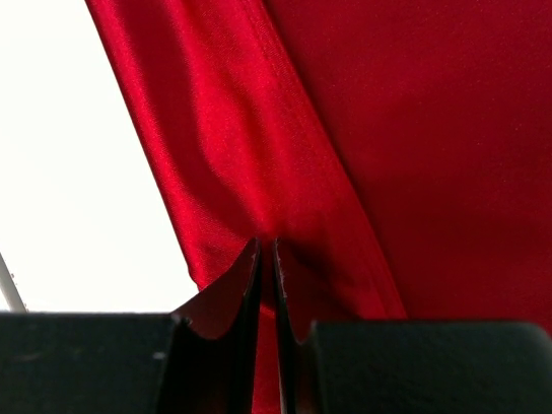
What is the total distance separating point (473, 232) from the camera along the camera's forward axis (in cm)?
12.9

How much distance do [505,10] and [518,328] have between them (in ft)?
0.410

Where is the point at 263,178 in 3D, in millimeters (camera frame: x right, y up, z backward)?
(-5, 11, -146)

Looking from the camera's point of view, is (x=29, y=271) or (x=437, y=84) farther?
(x=29, y=271)

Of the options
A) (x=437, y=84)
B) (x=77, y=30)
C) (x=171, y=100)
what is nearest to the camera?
(x=437, y=84)

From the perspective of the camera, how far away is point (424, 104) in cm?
13.1

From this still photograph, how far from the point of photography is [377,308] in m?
0.137

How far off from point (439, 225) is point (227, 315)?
8.3 cm

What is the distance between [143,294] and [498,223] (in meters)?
0.142

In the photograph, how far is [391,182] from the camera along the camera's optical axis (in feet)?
0.445

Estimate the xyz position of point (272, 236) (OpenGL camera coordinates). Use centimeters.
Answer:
(-0.1, -1.1, -14.8)

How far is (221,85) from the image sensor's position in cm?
15.0

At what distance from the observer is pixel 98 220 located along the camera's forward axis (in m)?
0.180

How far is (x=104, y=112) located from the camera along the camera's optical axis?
0.574 feet

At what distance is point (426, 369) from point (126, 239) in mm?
164

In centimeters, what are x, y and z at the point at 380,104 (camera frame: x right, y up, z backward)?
(3.5, 3.5, -13.5)

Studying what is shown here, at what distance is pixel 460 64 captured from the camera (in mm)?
127

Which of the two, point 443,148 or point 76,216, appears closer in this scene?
point 443,148

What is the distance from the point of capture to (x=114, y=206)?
17.7 cm

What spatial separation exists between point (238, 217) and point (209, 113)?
0.042 meters

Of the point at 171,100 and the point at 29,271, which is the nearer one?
the point at 171,100

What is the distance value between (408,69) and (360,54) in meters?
0.017

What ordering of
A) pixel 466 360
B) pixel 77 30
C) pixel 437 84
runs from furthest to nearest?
pixel 77 30
pixel 437 84
pixel 466 360
